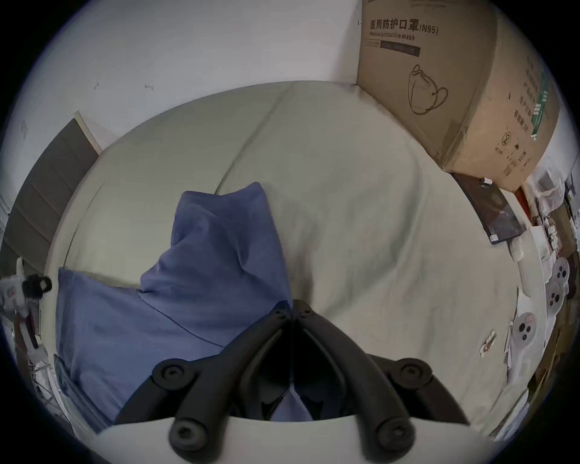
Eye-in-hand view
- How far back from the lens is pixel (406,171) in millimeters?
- Somewhere near 224mm.
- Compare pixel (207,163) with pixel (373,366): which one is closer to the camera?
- It looks like pixel (373,366) is nearer.
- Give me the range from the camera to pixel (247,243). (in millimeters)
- Looks like 169mm.
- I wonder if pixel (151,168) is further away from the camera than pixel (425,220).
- yes
